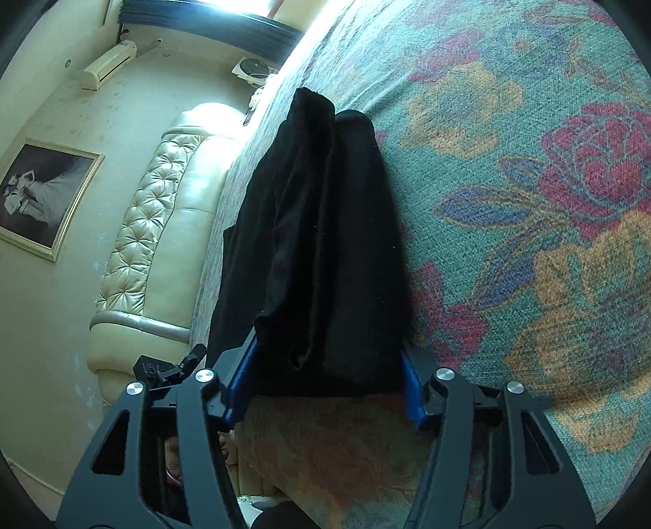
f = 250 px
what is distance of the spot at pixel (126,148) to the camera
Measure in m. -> Estimated at 1.345 m.
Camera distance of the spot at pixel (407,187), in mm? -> It's roughly 136 mm from the lens.
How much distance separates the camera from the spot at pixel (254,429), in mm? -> Maybe 239 mm.
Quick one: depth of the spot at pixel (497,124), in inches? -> Approximately 3.4 in.
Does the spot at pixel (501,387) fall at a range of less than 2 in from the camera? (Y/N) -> N
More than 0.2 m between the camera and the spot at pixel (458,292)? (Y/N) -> N
